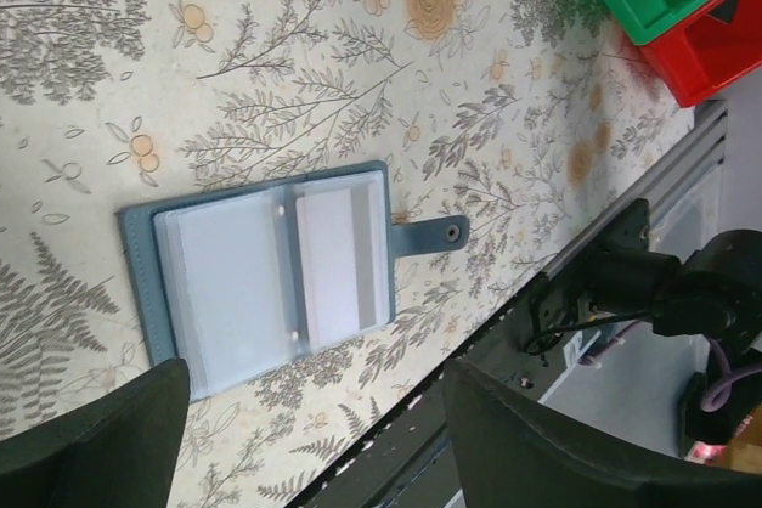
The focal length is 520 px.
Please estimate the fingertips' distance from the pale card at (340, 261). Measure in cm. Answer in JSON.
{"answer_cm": 15}

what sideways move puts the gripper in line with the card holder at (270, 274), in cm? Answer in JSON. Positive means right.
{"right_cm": -3}

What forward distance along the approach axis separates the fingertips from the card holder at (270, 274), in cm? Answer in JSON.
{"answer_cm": 10}

